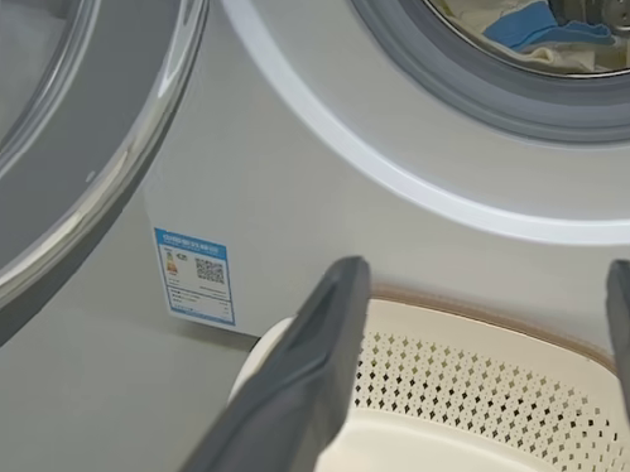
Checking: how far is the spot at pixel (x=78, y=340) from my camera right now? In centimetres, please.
67.8 centimetres
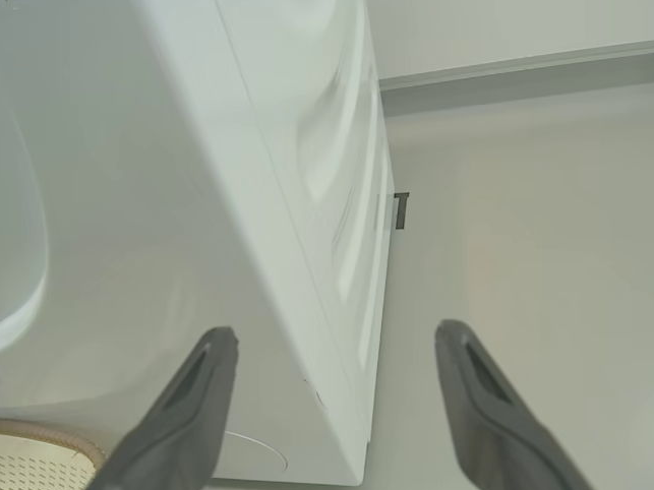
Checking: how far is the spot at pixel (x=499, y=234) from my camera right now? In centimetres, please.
64.2 centimetres
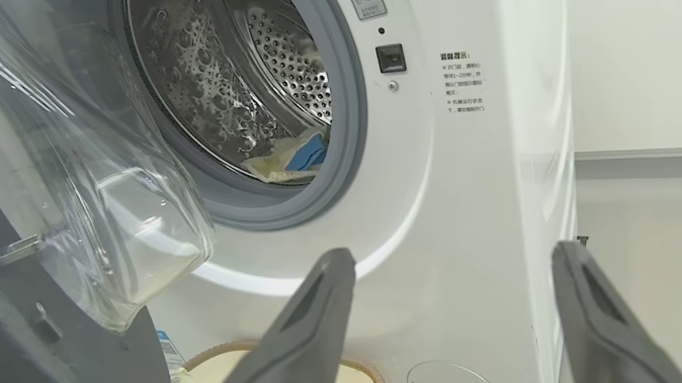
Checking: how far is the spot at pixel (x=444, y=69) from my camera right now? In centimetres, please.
36.1 centimetres
